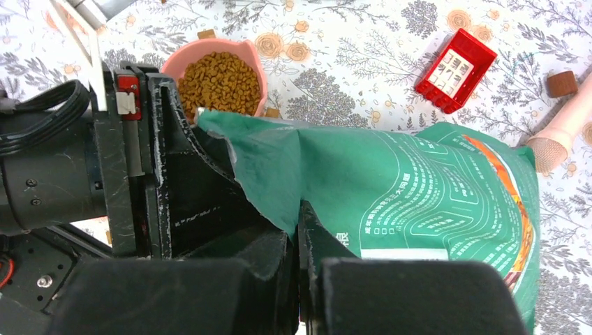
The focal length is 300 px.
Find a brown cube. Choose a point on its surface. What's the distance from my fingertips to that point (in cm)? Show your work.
Where the fingertips would meet: pixel (297, 208), depth: about 14.9 cm
Brown cube: pixel (562, 84), depth: about 42.5 cm
Forward = object depth - fingertip depth = 42.5 - 14.9 = 27.6 cm
Right of the fingertips: about 37.5 cm
Down from the fingertips: about -14.2 cm
Total distance = sqrt(forward^2 + right^2 + down^2) = sqrt(27.6^2 + 37.5^2 + (-14.2)^2) = 48.7 cm
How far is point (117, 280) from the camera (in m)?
0.03
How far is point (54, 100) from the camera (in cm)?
13.8
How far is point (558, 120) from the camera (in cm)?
41.0
